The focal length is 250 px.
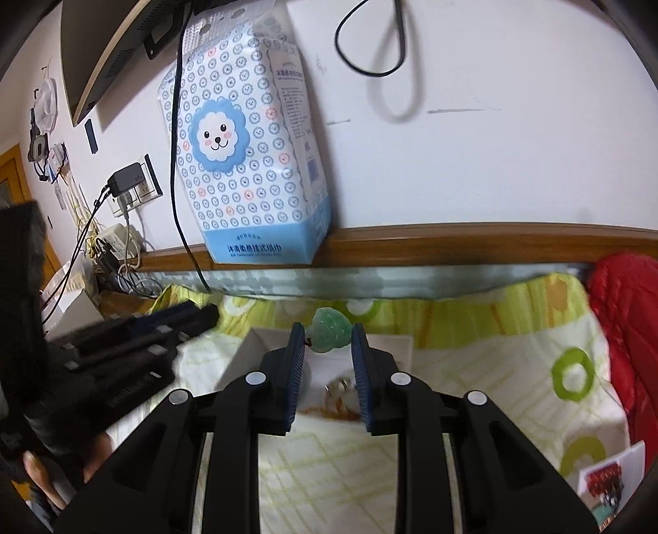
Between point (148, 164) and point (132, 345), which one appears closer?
point (132, 345)

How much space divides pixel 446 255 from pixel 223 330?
0.328 metres

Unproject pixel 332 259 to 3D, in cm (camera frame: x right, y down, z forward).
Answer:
(0.7, -1.2, 30.6)

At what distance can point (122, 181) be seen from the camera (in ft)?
1.059

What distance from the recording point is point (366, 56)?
0.193 metres

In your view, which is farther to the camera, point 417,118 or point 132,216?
point 132,216

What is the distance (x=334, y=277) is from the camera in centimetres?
36.6

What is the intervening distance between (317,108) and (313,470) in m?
0.369

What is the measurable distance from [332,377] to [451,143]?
284 millimetres

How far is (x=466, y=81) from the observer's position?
17.6cm

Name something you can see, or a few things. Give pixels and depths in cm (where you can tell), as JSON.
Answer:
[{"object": "blurred golden chain", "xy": [332, 410]}, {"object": "green carved pendant", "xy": [332, 334], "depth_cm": 13.4}, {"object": "red quilted garment", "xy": [625, 328]}, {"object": "green-and-white patterned sheet", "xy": [514, 370], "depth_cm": 19.0}]

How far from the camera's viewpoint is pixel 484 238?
232 millimetres

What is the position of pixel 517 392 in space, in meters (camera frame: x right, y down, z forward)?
(0.186, 0.120, 0.172)

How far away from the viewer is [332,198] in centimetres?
30.3

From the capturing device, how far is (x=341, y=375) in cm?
25.5

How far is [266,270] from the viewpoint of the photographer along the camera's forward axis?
39.1 cm

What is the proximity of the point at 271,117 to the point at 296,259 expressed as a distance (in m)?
0.149

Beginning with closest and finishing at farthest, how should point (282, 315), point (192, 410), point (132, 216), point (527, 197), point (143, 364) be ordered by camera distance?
1. point (192, 410)
2. point (143, 364)
3. point (527, 197)
4. point (282, 315)
5. point (132, 216)
